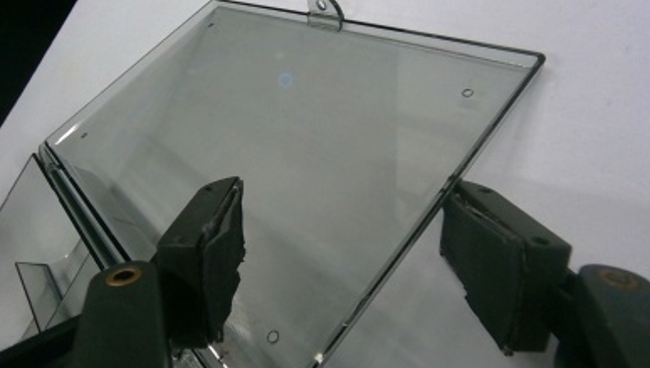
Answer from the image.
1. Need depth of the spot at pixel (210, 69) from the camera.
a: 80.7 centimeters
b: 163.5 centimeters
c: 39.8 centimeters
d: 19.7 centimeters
d
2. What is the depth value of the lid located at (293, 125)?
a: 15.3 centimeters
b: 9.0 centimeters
a
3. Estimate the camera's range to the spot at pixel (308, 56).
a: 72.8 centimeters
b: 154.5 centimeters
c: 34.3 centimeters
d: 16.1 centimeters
d
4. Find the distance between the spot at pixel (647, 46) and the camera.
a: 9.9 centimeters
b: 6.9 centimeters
a
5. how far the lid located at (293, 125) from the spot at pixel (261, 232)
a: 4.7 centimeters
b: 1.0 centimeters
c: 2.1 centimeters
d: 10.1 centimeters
a
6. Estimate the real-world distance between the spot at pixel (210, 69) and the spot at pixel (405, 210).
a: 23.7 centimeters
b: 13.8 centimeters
b
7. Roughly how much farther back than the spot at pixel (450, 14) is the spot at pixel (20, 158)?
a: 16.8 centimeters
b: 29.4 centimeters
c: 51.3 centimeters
a
